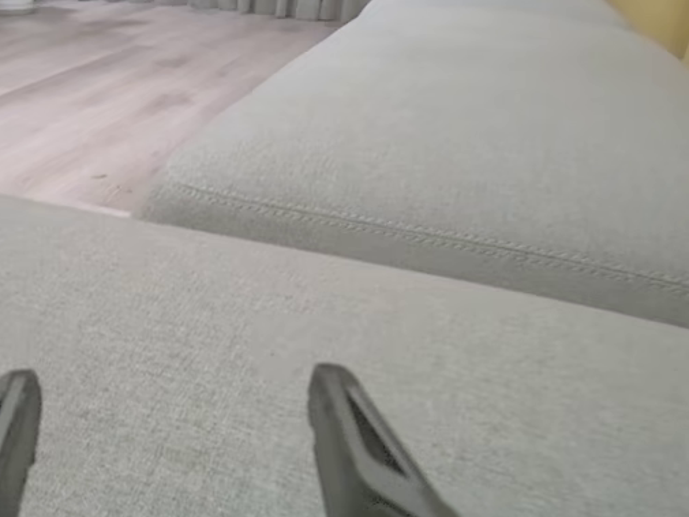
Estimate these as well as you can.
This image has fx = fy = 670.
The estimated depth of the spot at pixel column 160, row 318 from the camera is 0.244 metres.
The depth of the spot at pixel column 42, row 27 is 2.716 metres.
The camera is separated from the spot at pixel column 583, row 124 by 0.649 metres.
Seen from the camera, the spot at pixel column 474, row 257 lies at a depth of 0.483 metres.
